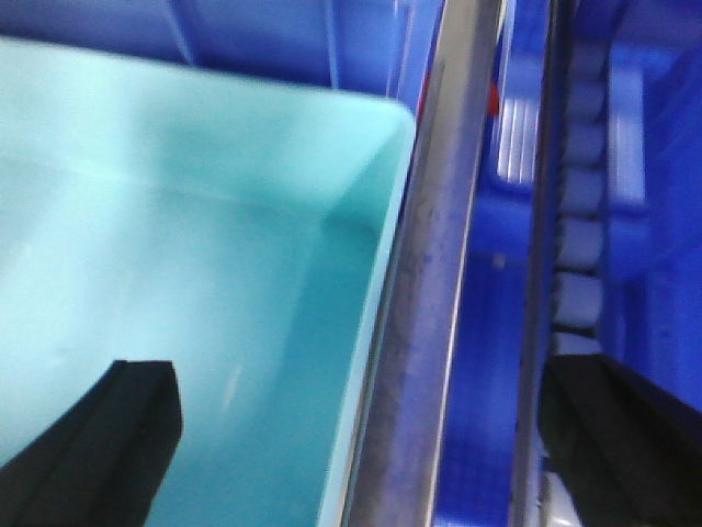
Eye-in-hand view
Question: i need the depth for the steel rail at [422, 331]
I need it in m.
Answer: roughly 0.273 m

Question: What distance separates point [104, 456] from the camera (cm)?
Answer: roughly 8.3 cm

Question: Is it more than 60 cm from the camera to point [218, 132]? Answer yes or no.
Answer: no

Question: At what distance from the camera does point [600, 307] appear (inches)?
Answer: roughly 11.8 in

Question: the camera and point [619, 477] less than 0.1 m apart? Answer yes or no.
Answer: yes

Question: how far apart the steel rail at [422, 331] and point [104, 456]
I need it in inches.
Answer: roughly 8.0 in

